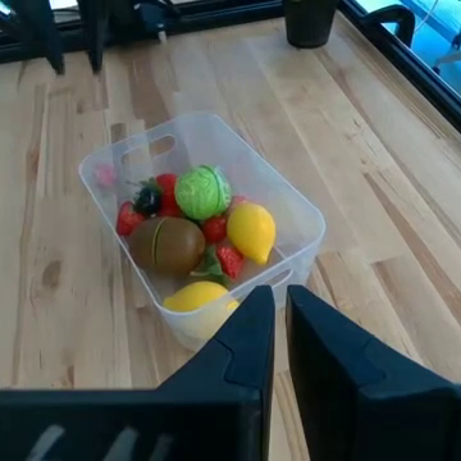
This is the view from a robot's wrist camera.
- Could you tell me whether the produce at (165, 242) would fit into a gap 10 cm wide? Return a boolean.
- True
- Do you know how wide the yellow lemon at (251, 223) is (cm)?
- Approx. 4.1 cm.
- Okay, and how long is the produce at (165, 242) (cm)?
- Approx. 6.6 cm.
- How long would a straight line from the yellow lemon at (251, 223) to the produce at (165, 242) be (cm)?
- Approx. 7.7 cm.
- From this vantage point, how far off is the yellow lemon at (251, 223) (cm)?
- Approx. 32.9 cm.
